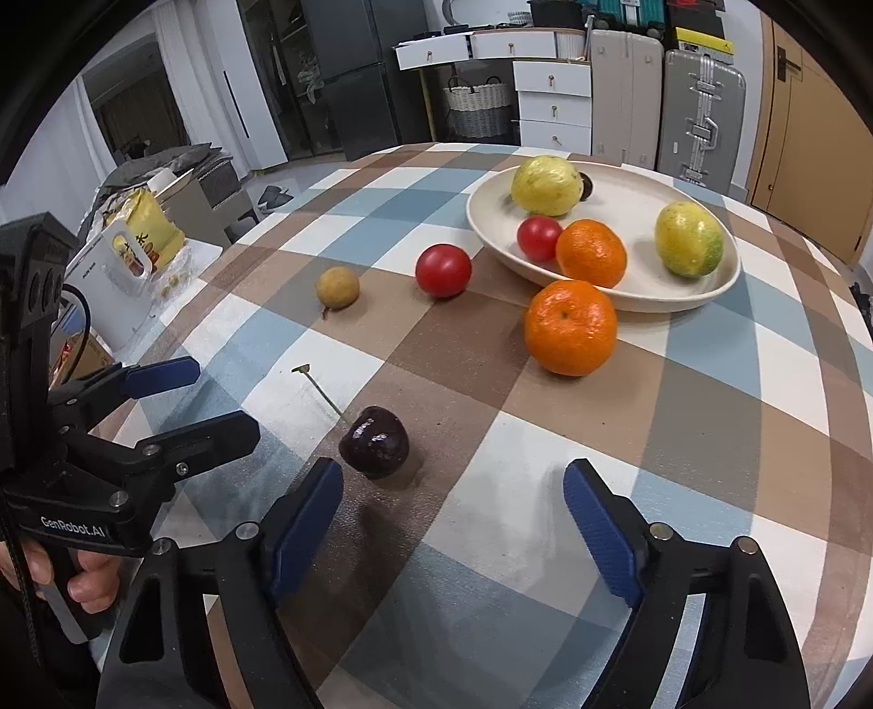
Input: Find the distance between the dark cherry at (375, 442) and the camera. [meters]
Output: Roughly 0.119 meters
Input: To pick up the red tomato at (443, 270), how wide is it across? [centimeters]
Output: Roughly 3.1 centimeters
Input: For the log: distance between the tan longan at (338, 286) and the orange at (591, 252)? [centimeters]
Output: Roughly 14.2 centimeters
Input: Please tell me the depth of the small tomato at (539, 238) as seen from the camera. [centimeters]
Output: Roughly 17.6 centimeters
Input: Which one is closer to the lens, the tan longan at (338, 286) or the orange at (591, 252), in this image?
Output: The orange
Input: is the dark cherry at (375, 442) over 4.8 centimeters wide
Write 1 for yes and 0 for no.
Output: 0
